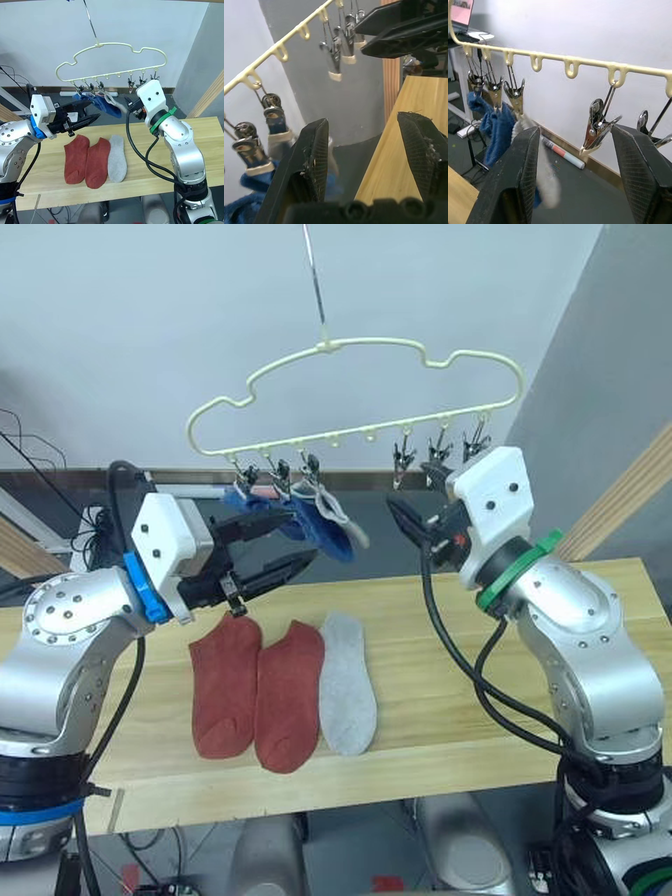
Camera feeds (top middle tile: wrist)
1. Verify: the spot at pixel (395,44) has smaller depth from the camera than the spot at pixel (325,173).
No
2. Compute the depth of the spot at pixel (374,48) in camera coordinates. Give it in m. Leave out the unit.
0.141
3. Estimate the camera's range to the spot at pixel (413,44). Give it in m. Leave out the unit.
0.132
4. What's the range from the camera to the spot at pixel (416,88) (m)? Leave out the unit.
0.496
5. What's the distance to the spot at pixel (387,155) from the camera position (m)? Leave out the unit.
0.347
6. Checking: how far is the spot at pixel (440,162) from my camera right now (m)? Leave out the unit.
0.061
